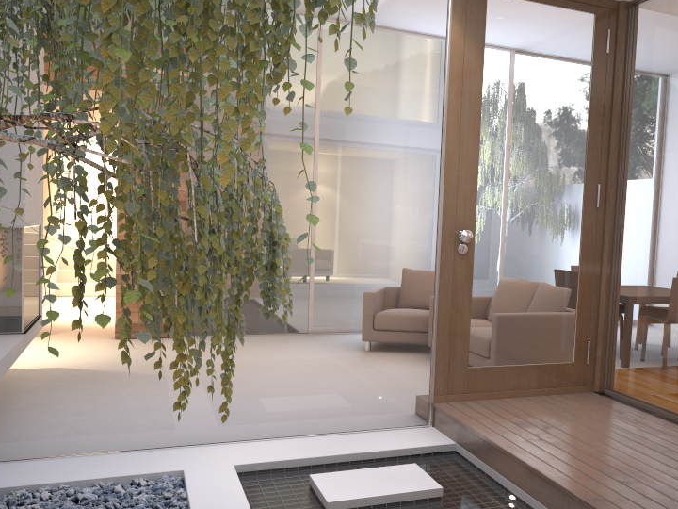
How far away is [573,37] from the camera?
4693 mm

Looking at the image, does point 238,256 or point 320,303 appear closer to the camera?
point 238,256

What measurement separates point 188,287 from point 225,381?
0.30 m

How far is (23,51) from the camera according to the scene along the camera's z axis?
2600 millimetres

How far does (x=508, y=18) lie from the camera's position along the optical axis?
15.1ft

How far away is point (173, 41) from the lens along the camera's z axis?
1485mm

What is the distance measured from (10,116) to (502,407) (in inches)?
133

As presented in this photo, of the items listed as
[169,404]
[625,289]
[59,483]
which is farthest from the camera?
[625,289]

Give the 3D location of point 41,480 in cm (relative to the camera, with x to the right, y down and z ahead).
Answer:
(-120, 98, 389)

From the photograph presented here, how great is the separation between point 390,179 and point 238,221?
2.27m

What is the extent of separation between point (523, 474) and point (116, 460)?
1933mm

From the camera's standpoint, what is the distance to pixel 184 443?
14.2 feet

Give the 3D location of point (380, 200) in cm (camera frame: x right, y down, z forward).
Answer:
(22, -30, 449)

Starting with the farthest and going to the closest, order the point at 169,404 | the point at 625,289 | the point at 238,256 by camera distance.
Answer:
the point at 625,289 > the point at 169,404 > the point at 238,256

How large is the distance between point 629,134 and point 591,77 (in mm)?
420

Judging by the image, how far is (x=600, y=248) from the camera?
4788 mm

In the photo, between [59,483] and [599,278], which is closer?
[59,483]

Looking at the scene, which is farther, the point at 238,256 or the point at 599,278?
the point at 599,278

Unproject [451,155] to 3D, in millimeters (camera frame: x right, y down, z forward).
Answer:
(611, -566, 4553)

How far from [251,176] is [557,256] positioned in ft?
8.96

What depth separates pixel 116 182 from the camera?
4.23 metres

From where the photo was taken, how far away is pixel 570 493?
297 cm

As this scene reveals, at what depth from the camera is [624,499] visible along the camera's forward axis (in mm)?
2838
